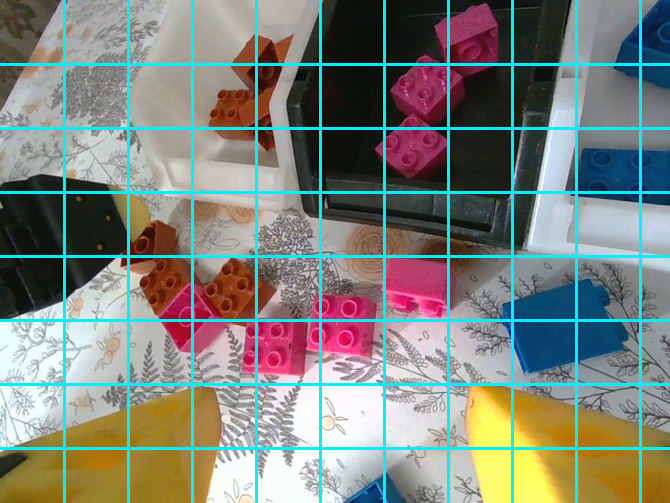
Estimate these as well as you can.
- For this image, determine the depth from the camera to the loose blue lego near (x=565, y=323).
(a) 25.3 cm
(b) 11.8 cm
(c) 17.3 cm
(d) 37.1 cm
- c
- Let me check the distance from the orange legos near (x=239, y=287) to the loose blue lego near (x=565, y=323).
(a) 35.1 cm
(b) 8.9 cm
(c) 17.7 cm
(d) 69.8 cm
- c
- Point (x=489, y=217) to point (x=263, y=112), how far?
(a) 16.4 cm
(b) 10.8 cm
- a
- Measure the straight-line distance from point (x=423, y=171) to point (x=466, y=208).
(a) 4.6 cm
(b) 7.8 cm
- a
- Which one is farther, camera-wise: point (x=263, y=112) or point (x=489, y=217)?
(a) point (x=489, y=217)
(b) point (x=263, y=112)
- b
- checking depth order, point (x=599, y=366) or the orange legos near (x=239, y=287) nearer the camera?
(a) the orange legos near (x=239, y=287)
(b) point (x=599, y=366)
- b
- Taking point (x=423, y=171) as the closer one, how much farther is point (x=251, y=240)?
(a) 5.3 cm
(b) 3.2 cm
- a
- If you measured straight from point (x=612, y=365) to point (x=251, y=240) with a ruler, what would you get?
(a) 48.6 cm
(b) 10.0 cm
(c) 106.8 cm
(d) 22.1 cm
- d
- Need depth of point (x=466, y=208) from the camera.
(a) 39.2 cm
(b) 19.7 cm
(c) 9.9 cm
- b
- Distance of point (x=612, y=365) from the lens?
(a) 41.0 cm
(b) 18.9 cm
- b
